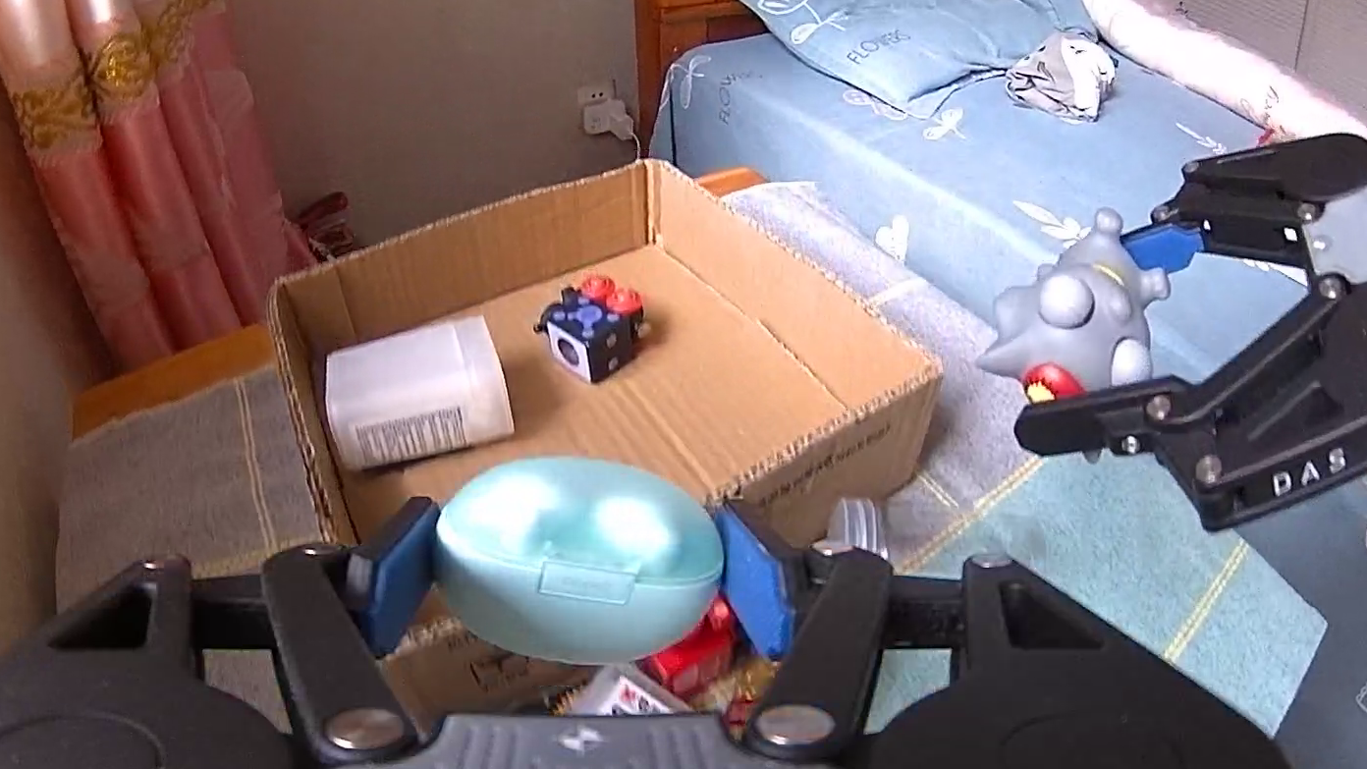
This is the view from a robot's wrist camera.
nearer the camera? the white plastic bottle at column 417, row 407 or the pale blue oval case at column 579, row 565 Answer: the pale blue oval case
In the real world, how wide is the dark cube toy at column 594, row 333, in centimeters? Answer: 5.5 cm
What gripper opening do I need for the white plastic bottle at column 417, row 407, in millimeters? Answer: 84 mm
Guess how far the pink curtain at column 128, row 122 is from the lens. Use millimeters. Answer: 455 mm
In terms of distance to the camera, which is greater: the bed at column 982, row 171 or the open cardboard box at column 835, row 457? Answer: the bed
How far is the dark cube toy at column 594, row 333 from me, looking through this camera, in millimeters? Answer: 375 mm
